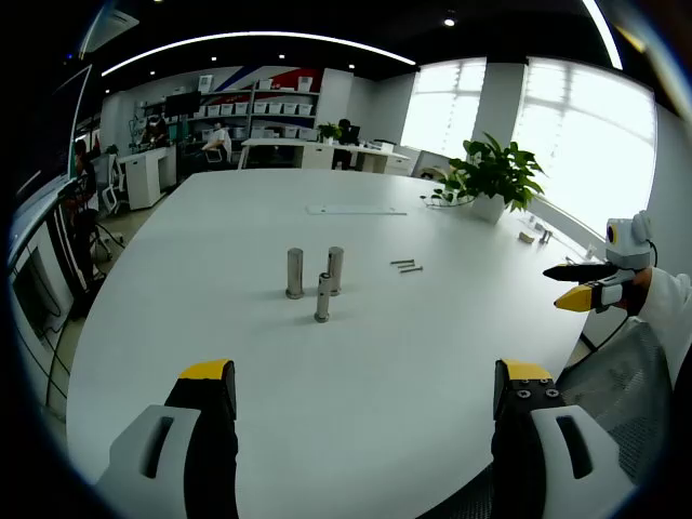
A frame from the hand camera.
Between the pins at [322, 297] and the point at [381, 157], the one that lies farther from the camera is the point at [381, 157].
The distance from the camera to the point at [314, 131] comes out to 441 cm.
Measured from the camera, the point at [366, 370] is 22 cm away.
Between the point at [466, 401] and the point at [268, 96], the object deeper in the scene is the point at [268, 96].
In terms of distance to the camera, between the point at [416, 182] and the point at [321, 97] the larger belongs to the point at [321, 97].
